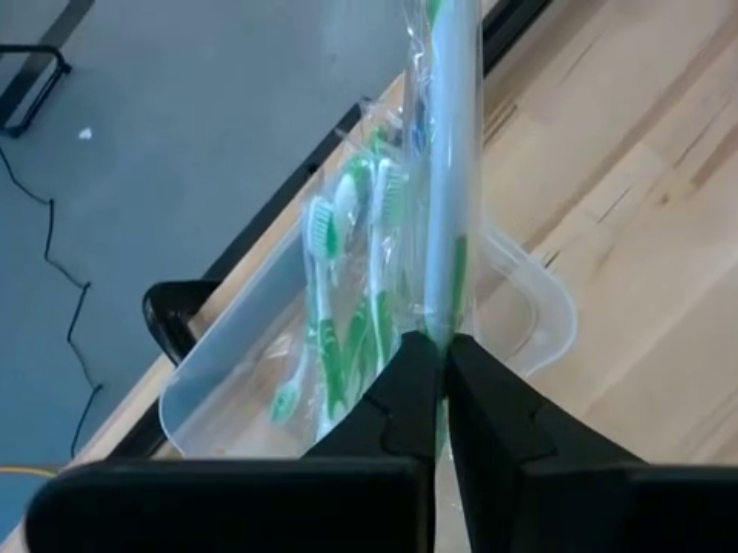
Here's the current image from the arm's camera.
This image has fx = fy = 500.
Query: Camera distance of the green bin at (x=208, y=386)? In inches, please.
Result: 13.1 inches
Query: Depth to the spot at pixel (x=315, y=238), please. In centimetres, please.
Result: 24.4 centimetres
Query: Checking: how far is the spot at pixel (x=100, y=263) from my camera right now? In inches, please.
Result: 55.8 inches
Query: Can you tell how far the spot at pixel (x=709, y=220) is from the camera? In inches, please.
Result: 10.7 inches
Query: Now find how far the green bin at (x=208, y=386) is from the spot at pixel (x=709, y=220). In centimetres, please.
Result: 32.4 centimetres
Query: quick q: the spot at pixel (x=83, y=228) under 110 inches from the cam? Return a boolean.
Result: true
